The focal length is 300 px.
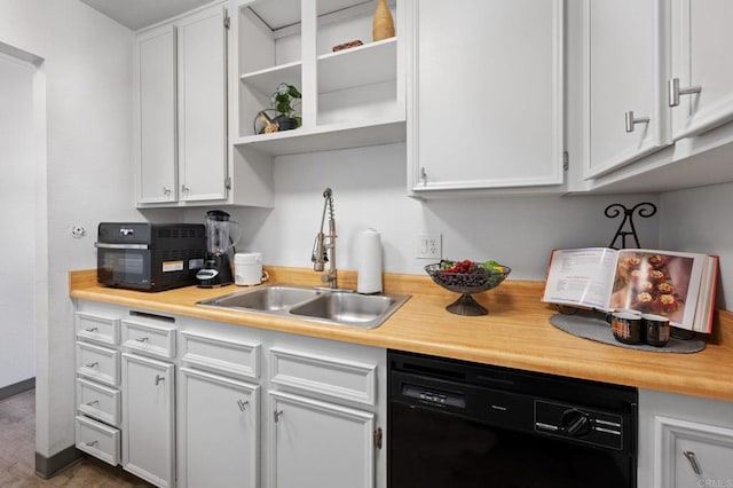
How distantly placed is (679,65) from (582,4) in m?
0.67

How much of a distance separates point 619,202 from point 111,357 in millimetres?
2405

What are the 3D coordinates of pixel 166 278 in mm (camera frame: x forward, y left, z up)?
(1598, 1058, -185)

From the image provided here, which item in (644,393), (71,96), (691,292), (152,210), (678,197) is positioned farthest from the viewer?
(152,210)

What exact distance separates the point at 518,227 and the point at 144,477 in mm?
2055

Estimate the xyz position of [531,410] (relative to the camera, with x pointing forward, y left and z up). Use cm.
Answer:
(78, -43, -43)

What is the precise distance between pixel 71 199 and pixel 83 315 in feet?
2.07

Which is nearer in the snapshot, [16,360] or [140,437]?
[140,437]

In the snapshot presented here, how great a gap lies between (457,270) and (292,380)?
0.73 metres

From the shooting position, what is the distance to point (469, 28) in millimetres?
1116

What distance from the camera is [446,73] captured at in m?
1.15

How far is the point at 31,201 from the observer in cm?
237

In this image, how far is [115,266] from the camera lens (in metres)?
1.64

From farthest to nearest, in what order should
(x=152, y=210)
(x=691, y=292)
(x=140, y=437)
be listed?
(x=152, y=210), (x=140, y=437), (x=691, y=292)

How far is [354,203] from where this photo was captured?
1.69 metres

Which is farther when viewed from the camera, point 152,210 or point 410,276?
point 152,210

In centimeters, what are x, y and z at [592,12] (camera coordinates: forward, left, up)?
(94, -70, 72)

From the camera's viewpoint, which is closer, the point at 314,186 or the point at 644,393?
the point at 644,393

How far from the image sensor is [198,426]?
1.24 metres

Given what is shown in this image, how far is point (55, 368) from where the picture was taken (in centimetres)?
158

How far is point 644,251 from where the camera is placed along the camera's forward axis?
100 cm

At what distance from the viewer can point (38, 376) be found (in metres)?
1.58

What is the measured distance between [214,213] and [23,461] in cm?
166
